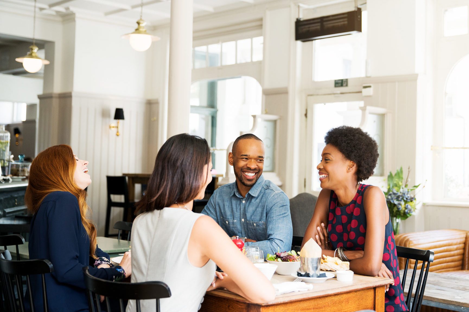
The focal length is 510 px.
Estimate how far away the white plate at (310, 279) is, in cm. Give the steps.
Edges: (292, 276), (334, 274)
Actual span ≈ 16.5 cm
Apparent span = √((334 − 292)² + (276 − 274)²) = 42 px
Distance from the camera = focal length × actual span / apparent span = 510 × 16.5 / 42 = 200.4 cm
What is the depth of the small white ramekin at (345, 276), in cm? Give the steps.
Edges: (336, 276), (353, 275)
Actual span ≈ 6.8 cm
Apparent span = √((353 − 336)² + (276 − 275)²) = 17 px
Distance from the camera = focal length × actual span / apparent span = 510 × 6.8 / 17 = 204.0 cm
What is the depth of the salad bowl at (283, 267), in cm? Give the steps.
Edges: (267, 262), (300, 262)
Actual span ≈ 13.5 cm
Apparent span = 300 − 267 = 33 px
Distance from the camera = focal length × actual span / apparent span = 510 × 13.5 / 33 = 208.6 cm
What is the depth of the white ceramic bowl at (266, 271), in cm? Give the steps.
Edges: (255, 266), (277, 266)
Actual span ≈ 8.3 cm
Apparent span = 277 − 255 = 22 px
Distance from the camera = focal length × actual span / apparent span = 510 × 8.3 / 22 = 192.4 cm
